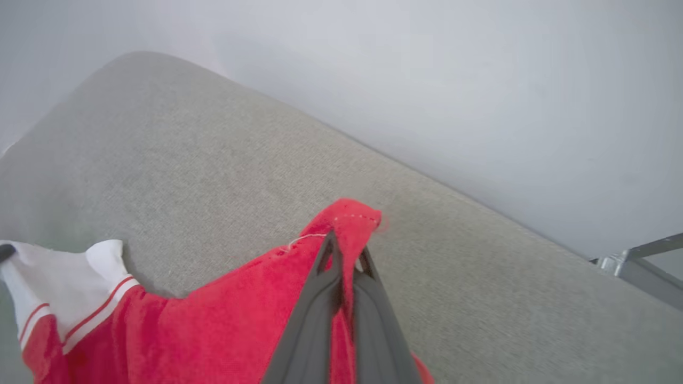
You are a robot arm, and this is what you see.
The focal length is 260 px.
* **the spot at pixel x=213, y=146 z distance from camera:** 30.2 centimetres
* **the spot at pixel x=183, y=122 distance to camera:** 32.3 centimetres
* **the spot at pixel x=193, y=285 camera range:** 23.3 centimetres
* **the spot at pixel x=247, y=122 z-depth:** 31.5 centimetres
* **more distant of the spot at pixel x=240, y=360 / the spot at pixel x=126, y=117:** the spot at pixel x=126, y=117
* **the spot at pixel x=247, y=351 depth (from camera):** 18.4 centimetres
